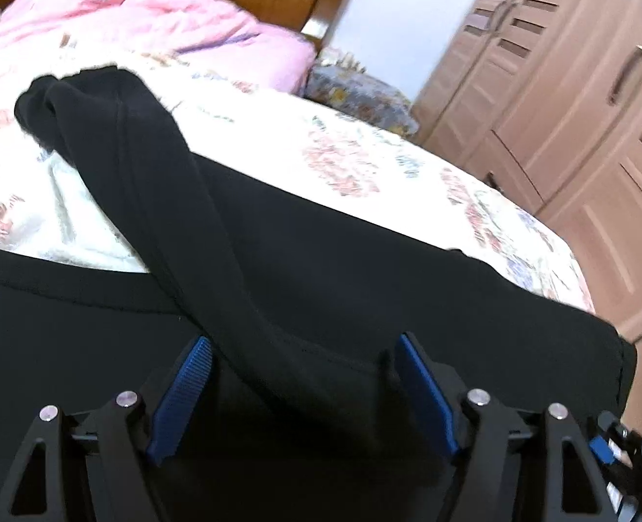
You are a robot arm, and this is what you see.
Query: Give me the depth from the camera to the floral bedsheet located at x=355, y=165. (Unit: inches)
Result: I'd estimate 11.3 in.
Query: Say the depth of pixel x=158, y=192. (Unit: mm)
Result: It's 144 mm away.
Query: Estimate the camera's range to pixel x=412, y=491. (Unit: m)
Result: It's roughly 0.114 m from the lens.
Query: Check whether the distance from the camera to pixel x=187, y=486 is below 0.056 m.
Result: no
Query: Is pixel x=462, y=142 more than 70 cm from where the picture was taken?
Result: yes
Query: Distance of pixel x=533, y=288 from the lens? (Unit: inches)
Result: Approximately 11.9 in.
